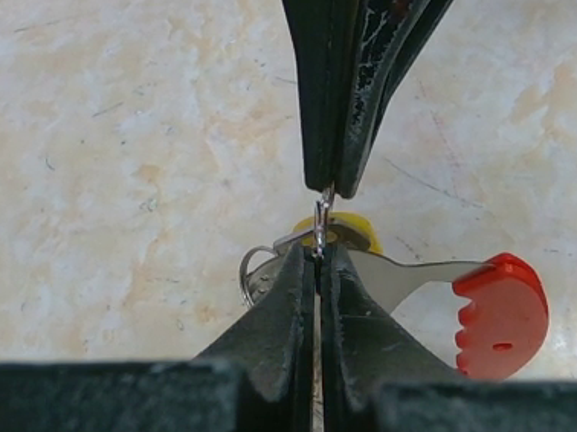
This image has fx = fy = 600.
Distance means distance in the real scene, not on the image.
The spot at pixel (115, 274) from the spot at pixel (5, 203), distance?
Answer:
118 mm
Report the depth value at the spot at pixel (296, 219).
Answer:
338 mm
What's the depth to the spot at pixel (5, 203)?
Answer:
418 mm
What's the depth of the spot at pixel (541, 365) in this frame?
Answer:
260 mm
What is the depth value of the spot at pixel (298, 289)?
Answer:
113 mm
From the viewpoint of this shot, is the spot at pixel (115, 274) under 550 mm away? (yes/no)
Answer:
yes
